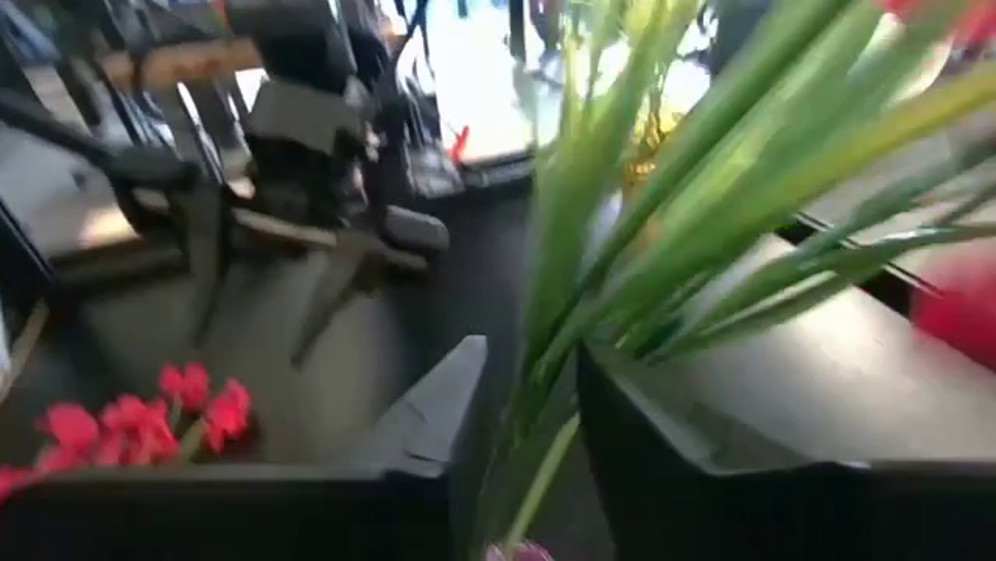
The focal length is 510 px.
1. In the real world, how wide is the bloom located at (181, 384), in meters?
0.032 m
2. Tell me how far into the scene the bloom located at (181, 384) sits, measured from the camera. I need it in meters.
0.363 m
